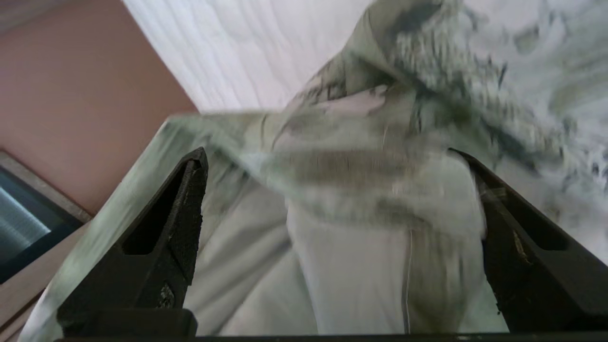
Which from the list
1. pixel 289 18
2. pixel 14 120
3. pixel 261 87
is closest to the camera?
pixel 289 18

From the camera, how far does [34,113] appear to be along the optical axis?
1116mm

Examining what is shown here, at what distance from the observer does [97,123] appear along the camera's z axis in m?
1.250

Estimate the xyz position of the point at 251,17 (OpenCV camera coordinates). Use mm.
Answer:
(-65, -194, 380)

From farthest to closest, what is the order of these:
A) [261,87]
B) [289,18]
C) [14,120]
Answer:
1. [14,120]
2. [261,87]
3. [289,18]

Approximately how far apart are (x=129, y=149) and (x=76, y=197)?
288 millimetres

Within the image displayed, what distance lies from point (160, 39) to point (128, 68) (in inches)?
30.54

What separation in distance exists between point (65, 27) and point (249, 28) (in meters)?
1.115

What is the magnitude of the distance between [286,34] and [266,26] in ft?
0.114

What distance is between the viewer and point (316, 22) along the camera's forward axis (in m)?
0.308

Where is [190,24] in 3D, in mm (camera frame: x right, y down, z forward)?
(-187, -245, 503)

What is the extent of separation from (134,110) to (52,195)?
0.473 meters

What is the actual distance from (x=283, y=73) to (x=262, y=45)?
0.046 metres

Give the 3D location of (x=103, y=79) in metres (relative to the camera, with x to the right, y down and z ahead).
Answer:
(-0.805, -0.374, 1.221)

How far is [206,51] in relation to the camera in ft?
1.747

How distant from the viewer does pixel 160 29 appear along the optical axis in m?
0.601

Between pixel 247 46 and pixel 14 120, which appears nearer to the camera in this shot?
pixel 247 46

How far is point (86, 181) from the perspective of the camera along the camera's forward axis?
50.78 inches

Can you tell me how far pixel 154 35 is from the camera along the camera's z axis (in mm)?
639

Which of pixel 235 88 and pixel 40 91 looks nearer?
pixel 235 88

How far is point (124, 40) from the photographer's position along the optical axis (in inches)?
48.30

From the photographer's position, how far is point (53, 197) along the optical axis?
1.249 m

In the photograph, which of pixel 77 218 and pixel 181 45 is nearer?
pixel 181 45
